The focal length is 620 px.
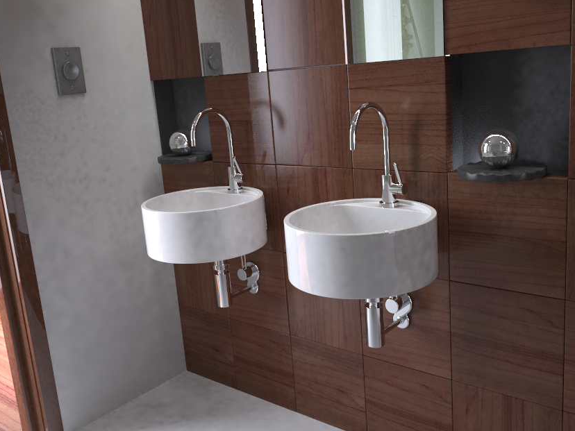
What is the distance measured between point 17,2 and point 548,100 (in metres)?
1.67

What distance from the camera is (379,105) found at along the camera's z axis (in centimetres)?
181

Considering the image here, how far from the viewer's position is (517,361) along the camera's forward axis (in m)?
1.72

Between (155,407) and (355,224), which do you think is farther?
(155,407)

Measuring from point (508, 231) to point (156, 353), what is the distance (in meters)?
1.58

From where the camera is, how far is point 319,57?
1907 mm

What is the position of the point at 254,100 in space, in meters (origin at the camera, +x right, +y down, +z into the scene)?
(-0.11, -0.40, 2.12)

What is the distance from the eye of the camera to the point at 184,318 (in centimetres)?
267

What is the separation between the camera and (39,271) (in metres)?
2.16

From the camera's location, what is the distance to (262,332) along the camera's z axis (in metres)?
2.37

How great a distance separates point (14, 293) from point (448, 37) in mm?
1659

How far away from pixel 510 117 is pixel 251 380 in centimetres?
143

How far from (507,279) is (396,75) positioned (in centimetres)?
64

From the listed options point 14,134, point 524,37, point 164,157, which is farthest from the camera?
point 164,157

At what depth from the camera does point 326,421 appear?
2.25m

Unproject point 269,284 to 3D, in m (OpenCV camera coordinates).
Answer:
(-0.07, 0.25, 2.28)

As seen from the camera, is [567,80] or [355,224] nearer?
[567,80]

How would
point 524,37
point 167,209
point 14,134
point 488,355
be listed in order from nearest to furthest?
point 524,37, point 488,355, point 14,134, point 167,209

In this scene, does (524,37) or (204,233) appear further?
(204,233)

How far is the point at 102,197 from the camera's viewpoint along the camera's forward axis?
233cm

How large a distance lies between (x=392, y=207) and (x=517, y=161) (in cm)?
36

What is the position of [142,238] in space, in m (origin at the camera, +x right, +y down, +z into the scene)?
(-0.59, 0.09, 2.49)

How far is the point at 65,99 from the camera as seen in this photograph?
218 centimetres
